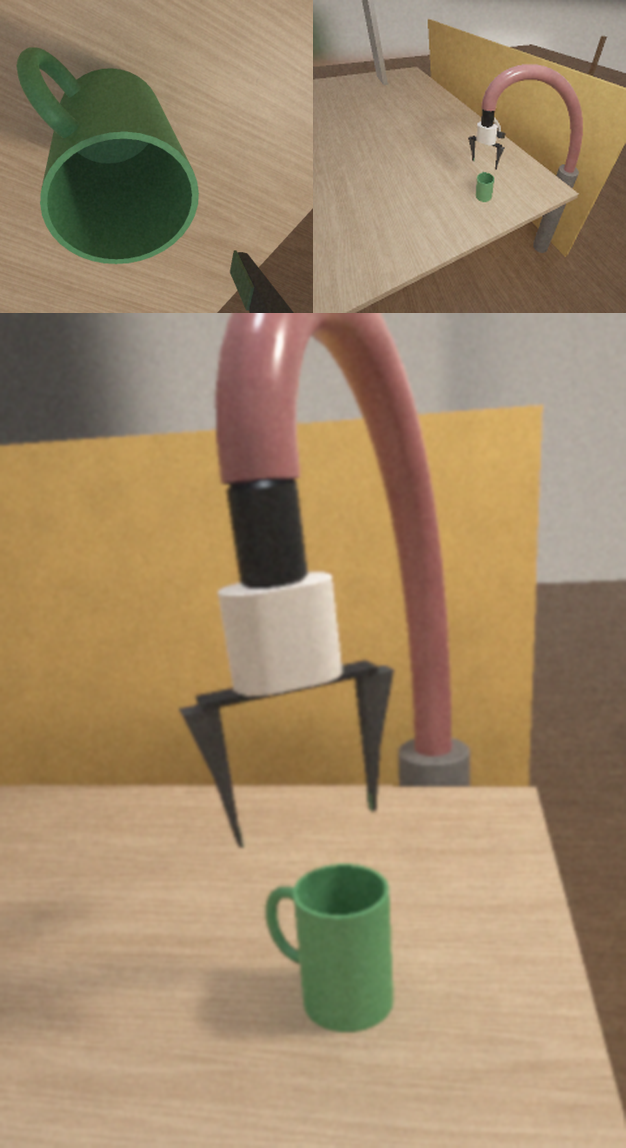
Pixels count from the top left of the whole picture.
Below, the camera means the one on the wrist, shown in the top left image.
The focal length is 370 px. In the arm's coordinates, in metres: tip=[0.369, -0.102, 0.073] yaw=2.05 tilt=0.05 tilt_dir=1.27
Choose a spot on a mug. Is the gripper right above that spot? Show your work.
Mug: at (112, 176)
Where the gripper would land: (83, 103)
Gap right in the picture ≈ 0.018 m
Gap up in the picture ≈ -0.044 m
Picture right, in the arm's axes = (cos(yaw), sin(yaw)) = (cos(2.05), sin(2.05)) = (-0.461, 0.887)
Picture up, in the arm's axes = (-sin(yaw), cos(yaw)) = (-0.887, -0.461)
Move = gap right * picture right + gap up * picture up = 0.018 * (-0.461, 0.887) + (-0.044) * (-0.887, -0.461) = (0.031, 0.036) m
New position = tip + move = (0.369, -0.102) + (0.031, 0.036) = (0.400, -0.066) m
Distance to move = sqrt(0.031^2 + 0.036^2) = 0.048 m
Lined up (within 0.02 m)? 0.048 >= 0.02, so no
